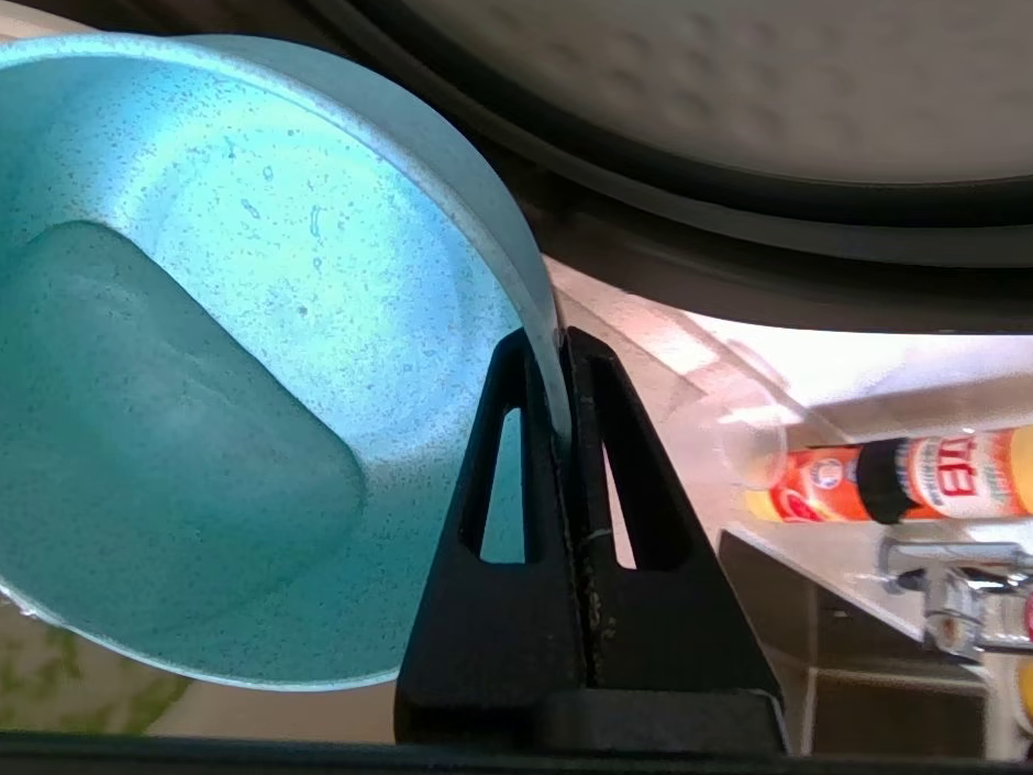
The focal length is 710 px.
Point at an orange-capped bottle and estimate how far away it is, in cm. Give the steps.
Location: (1018, 471)
Opposite edges: (942, 437), (946, 517)
Size in the image = √((946 - 942)² + (517 - 437)²) = 80 px
Real size ≈ 5.3 cm
Depth = focal length · real size / size in the image = 710 · 5.3 / 80 = 47.0 cm
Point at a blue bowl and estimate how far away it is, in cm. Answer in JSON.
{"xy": [178, 262], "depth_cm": 15.4}
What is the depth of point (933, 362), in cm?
49.1
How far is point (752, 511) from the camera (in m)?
0.584
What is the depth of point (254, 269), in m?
0.155
